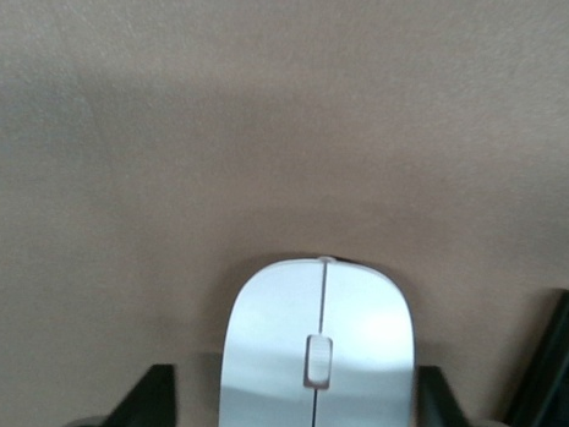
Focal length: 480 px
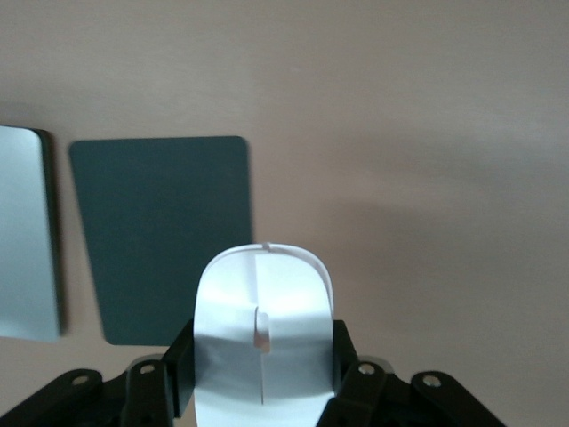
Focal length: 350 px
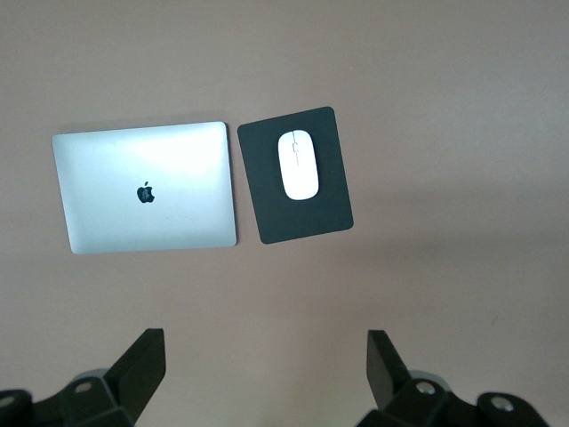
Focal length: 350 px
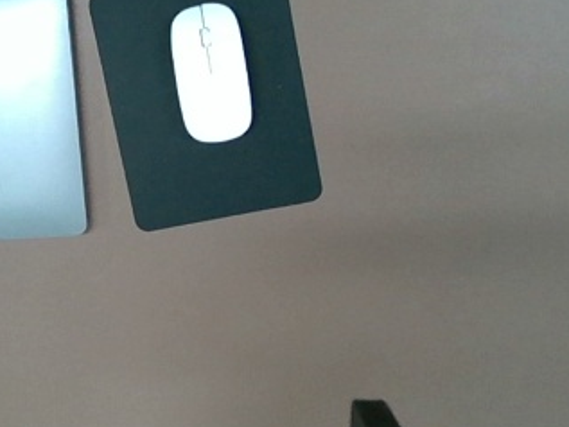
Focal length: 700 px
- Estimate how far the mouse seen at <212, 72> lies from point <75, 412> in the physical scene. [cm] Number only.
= 33.3
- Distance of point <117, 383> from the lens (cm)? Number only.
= 62.8
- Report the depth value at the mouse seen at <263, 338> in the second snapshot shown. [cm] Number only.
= 12.9
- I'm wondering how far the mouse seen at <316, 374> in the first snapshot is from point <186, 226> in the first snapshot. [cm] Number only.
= 6.0
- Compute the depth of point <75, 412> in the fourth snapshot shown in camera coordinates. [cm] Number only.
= 63.0
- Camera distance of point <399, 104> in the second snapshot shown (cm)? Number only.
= 27.6
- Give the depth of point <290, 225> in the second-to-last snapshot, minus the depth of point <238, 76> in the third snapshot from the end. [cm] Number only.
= 32.2
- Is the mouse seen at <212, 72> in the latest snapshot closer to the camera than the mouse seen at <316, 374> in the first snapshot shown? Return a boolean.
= False
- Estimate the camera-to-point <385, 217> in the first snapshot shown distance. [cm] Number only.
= 14.2
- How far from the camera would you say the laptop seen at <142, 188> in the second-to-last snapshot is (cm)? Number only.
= 59.2
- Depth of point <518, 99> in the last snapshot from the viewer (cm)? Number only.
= 60.7
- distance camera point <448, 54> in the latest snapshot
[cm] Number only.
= 59.3
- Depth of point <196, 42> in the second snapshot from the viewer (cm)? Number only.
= 27.2
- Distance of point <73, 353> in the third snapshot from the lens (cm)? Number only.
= 65.7
